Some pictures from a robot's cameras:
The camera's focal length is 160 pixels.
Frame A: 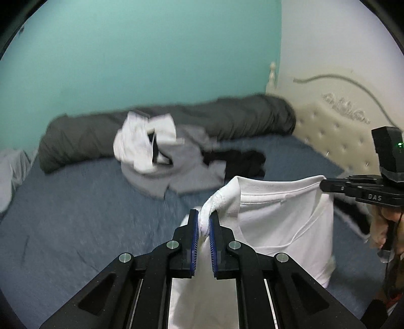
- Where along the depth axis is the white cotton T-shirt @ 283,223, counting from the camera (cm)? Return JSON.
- {"value_cm": 16.2}
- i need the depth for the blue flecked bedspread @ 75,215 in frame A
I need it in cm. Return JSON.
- {"value_cm": 39.9}
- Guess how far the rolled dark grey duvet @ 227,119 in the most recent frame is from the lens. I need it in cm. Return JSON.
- {"value_cm": 88.5}
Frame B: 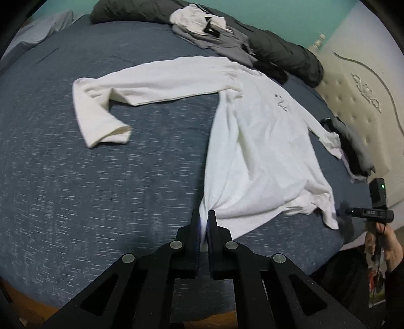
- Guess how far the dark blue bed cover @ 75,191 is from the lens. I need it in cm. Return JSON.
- {"value_cm": 13.6}
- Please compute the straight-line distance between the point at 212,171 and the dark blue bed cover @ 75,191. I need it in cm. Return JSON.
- {"value_cm": 16.7}
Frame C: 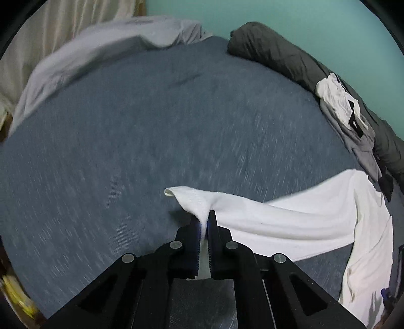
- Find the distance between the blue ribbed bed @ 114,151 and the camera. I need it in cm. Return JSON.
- {"value_cm": 21.4}
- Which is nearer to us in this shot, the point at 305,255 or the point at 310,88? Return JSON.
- {"value": "point at 305,255"}
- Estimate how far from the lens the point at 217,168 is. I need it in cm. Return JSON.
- {"value_cm": 23.7}
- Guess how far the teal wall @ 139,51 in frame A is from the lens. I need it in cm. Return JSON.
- {"value_cm": 69.6}
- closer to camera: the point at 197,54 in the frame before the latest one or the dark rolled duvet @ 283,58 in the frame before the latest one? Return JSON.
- {"value": "point at 197,54 in the frame before the latest one"}
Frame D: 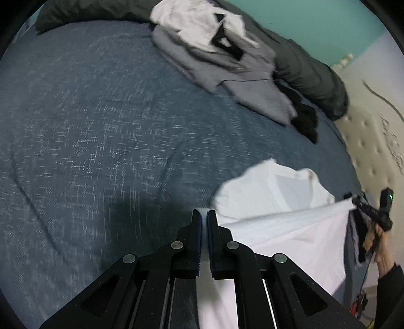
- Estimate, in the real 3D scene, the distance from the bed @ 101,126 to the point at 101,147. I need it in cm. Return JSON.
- {"value_cm": 2.9}
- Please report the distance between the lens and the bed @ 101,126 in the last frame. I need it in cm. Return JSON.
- {"value_cm": 15.6}
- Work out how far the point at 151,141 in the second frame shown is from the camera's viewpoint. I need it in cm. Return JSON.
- {"value_cm": 21.7}
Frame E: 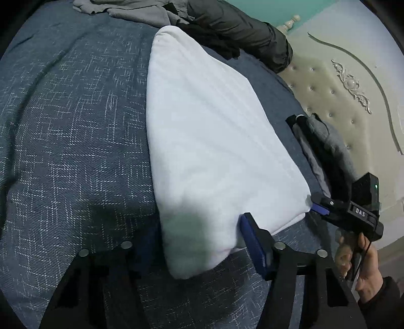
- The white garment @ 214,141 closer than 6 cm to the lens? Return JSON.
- {"value": false}
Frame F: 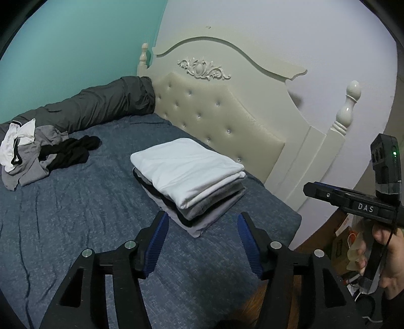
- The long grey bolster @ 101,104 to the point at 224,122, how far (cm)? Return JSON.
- {"value_cm": 78.7}
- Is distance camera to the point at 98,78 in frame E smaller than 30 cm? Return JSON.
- {"value": true}
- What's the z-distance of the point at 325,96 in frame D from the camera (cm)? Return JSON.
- {"value_cm": 62.4}
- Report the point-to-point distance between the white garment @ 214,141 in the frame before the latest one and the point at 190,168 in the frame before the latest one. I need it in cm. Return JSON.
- {"value_cm": 4.5}
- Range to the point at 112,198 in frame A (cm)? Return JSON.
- {"value_cm": 49.2}
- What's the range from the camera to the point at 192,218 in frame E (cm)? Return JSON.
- {"value_cm": 10.0}
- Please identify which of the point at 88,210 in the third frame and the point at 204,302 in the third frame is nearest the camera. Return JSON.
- {"value": "point at 204,302 in the third frame"}
